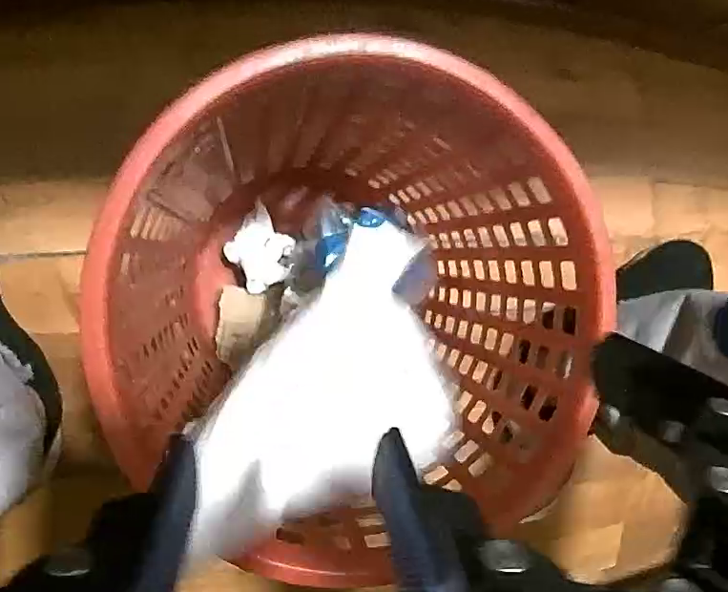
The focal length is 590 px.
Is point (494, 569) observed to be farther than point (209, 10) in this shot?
No

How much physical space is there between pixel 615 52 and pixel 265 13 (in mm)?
354

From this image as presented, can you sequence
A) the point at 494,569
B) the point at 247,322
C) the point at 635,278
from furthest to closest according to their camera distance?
the point at 635,278 > the point at 247,322 > the point at 494,569

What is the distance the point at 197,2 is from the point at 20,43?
160 millimetres

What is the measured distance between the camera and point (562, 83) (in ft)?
1.72

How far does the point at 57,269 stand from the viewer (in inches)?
17.36

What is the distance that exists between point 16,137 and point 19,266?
11.3 cm

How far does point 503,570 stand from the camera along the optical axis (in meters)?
0.08

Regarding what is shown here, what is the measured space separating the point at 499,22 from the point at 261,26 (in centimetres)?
21.9

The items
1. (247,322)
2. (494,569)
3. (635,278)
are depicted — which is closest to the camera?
(494,569)

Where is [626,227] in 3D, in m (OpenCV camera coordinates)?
(0.271, -0.070, 0.557)

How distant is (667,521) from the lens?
629mm

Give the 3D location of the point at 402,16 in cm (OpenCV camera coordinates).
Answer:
(4.0, -24.7, 48.0)

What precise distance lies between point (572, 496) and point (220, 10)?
23.09 inches

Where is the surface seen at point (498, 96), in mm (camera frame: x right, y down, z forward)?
(63, -90, 251)

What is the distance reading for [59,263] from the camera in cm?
44.1

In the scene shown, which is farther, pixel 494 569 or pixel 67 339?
pixel 67 339

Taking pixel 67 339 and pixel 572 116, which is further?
pixel 572 116

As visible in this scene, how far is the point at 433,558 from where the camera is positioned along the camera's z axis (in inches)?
3.34

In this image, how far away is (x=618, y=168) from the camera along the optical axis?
21.54 inches

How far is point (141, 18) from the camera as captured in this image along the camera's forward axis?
17.05 inches

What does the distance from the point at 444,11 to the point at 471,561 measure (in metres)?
0.50

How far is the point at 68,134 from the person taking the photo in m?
0.43
